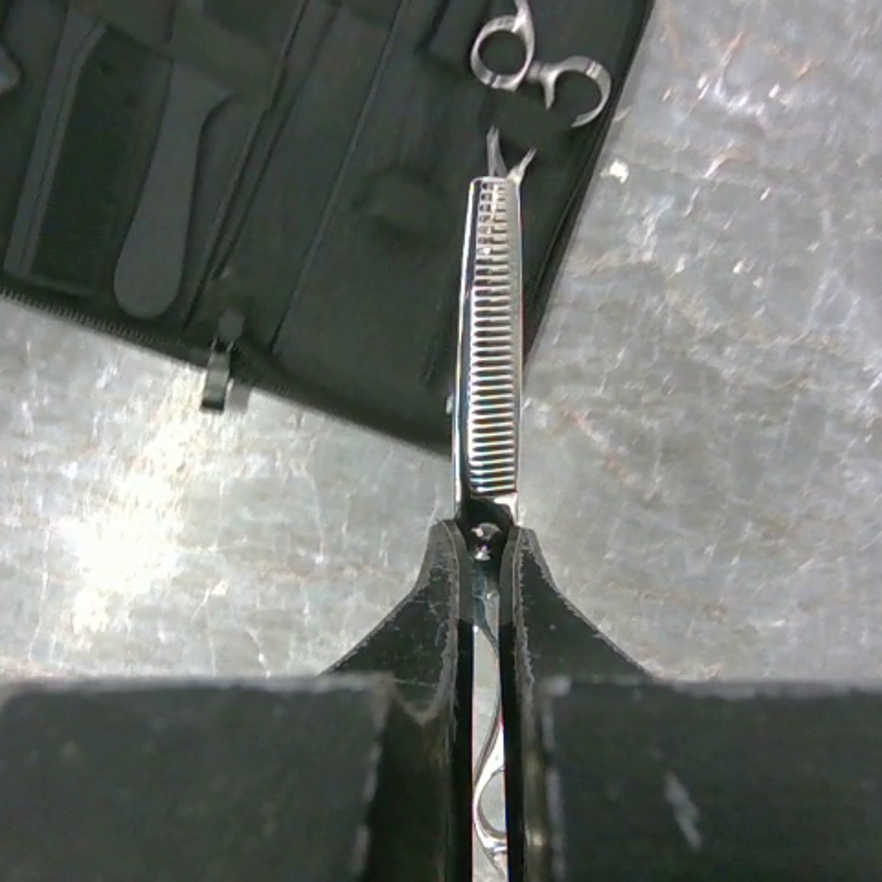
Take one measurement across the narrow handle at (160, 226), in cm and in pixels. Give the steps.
Physical span ≈ 9.8 cm
Opposite edges: (137, 317), (201, 73)
Apparent span = √((201 - 137)² + (317 - 73)²) = 252 px
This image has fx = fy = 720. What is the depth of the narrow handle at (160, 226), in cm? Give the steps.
Depth = focal length · physical span / apparent span = 720 · 9.8 / 252 = 28.0 cm
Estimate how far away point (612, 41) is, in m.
0.290
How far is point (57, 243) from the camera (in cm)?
27.4
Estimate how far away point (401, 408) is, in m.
0.286
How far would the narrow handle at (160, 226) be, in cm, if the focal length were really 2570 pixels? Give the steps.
Depth = focal length · physical span / apparent span = 2570 · 9.8 / 252 = 99.9 cm
